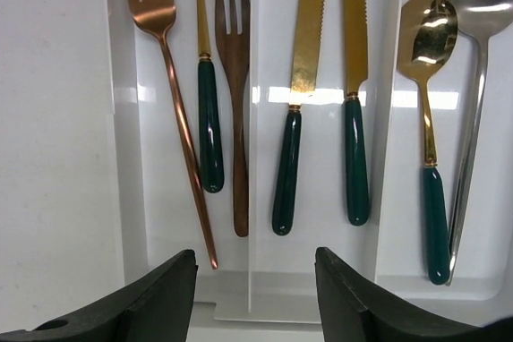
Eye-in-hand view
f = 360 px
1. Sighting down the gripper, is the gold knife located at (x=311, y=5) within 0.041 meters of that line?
no
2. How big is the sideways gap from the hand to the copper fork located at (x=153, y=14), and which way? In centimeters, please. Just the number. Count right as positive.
-6.2
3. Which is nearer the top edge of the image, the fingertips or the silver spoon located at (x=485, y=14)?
the silver spoon located at (x=485, y=14)
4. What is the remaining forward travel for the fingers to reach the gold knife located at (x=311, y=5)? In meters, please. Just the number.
0.151
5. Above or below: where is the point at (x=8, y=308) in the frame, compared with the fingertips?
below
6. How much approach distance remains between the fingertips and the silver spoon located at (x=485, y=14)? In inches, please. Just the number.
5.3
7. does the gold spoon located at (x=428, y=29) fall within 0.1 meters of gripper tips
no
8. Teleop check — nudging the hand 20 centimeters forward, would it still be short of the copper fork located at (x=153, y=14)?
no
